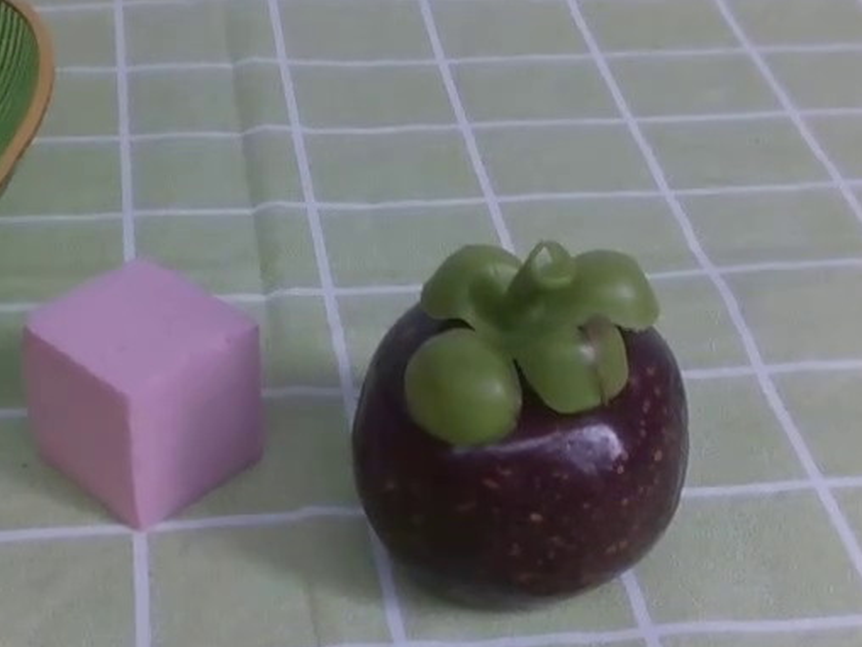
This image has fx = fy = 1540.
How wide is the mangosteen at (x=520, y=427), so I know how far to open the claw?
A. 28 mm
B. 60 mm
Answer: B
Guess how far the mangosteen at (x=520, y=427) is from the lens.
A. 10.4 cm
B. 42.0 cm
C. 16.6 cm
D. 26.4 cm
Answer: D
